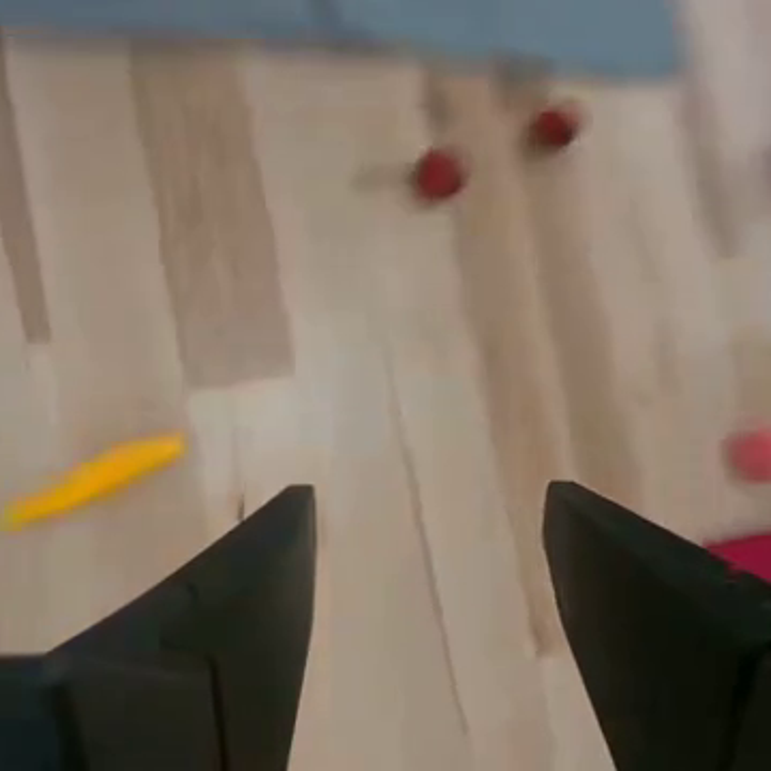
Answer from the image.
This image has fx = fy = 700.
If one person said the small red fruit at (437, 172) is left of the pink ball and another said the pink ball is left of the small red fruit at (437, 172), which claim would be right, the first claim or the second claim?
A) the first claim
B) the second claim
Answer: A) the first claim
Drawing a vertical divider line midway between the small red fruit at (437, 172) and the pink ball, which side of it is the pink ball on, right or left?
A) left
B) right
Answer: B) right
With y measured upward from the image's bottom edge, which of the pink ball or the small red fruit at (437, 172) comes first when sorting by y descending?
A) the pink ball
B) the small red fruit
Answer: B) the small red fruit
